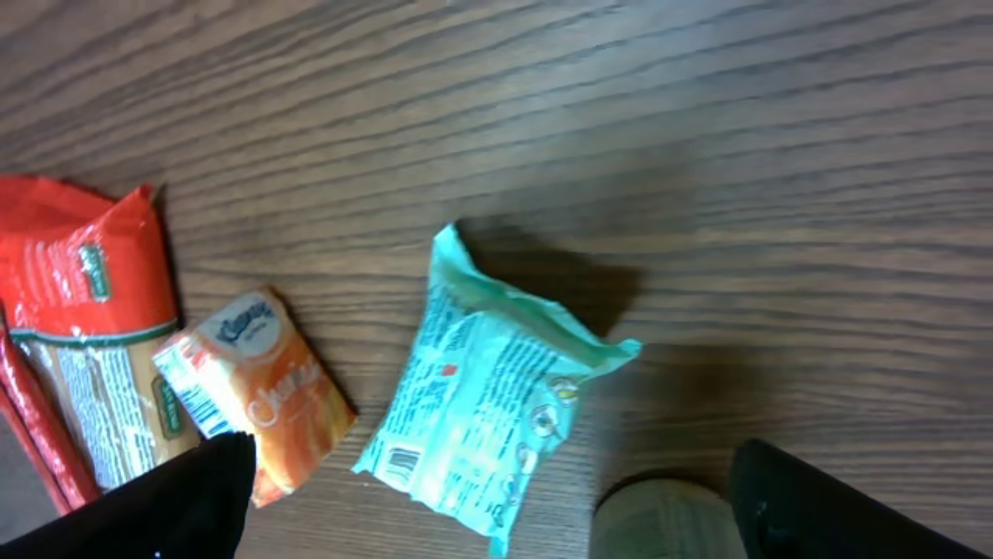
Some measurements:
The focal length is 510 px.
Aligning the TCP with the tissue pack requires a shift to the left.
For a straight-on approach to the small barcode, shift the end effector 39 millimeters to the left and 88 millimeters down.
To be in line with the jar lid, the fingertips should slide 63 millimeters to the right.
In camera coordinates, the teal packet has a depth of 190 millimeters.
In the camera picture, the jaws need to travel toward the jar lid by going down.
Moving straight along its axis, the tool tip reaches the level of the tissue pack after 82 millimeters.
